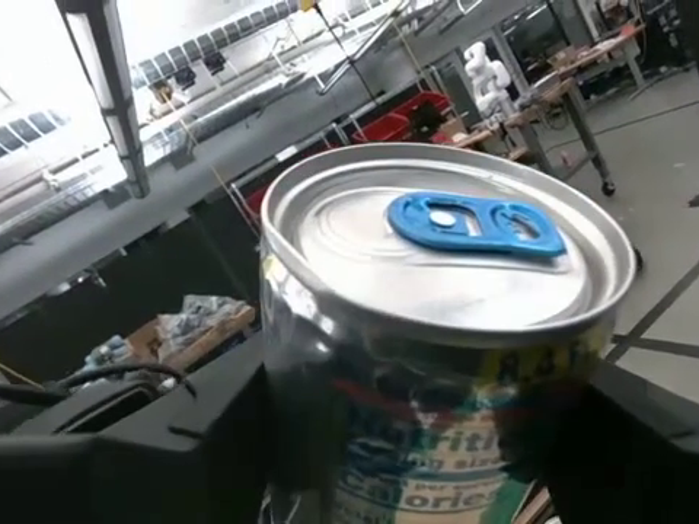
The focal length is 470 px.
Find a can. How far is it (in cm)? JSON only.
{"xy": [450, 267], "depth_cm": 7.1}
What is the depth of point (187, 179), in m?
4.66
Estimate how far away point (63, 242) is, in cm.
433.4
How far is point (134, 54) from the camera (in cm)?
352.6
